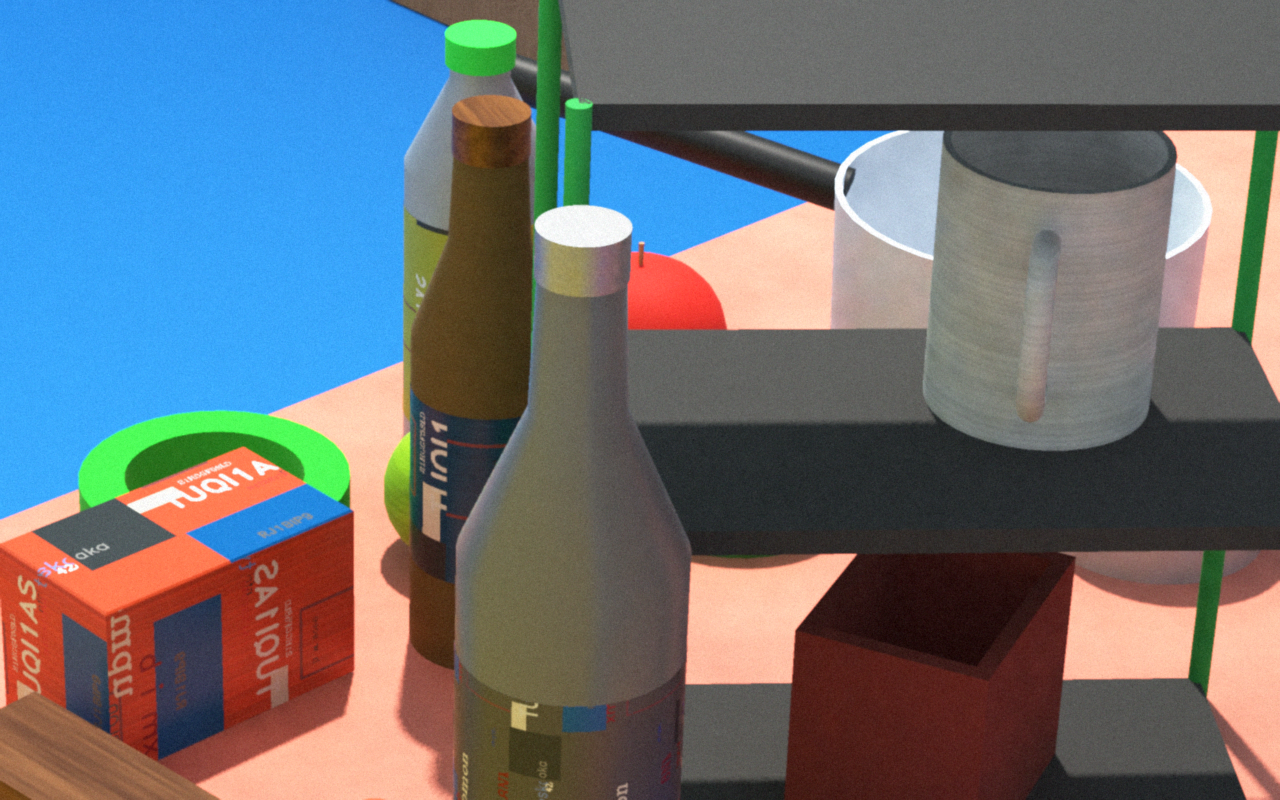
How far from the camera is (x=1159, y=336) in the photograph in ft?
4.502

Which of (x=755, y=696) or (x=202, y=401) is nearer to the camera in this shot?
(x=755, y=696)

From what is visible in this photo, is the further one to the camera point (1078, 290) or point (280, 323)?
point (280, 323)

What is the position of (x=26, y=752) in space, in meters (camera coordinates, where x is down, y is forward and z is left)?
(0.128, 1.331, 0.224)

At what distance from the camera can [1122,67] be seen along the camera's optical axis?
3.923ft

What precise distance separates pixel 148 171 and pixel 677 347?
6.728ft

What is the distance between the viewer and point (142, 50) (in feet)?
11.778

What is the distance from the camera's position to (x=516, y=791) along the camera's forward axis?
1.181m

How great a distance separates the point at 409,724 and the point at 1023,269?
32.4 cm

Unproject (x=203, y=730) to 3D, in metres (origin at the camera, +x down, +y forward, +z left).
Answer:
(0.127, 1.405, 0.168)

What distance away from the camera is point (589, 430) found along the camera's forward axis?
1.140m

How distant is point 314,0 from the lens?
12.208ft

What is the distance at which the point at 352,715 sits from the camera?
1.427m

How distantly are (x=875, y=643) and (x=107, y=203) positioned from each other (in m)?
2.068

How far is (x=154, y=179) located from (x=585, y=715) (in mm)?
2223

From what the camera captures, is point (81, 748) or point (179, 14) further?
point (179, 14)

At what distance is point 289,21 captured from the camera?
3.669 meters
